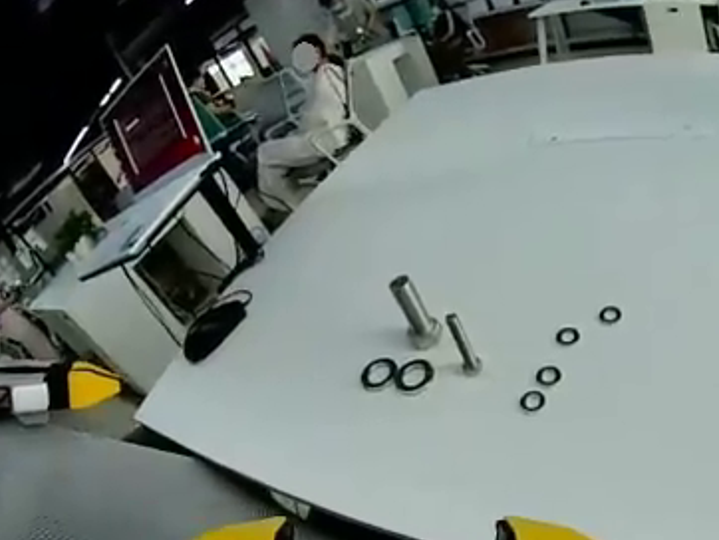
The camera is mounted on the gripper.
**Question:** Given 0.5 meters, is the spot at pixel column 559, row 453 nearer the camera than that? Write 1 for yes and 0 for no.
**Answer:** 1

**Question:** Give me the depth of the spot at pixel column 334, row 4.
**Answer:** 4.438 meters

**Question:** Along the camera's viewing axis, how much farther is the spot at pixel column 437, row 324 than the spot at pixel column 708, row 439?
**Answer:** 0.192 meters

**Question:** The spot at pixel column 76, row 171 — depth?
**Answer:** 4.232 meters

